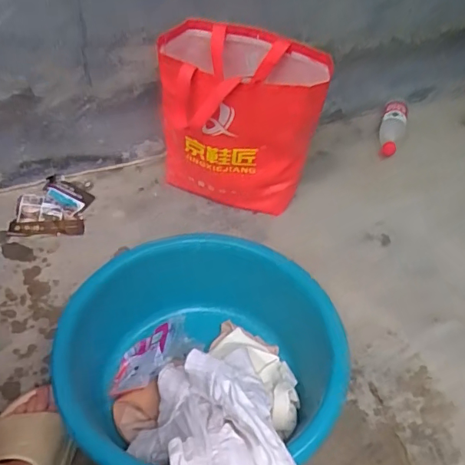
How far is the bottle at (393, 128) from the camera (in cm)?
121.9
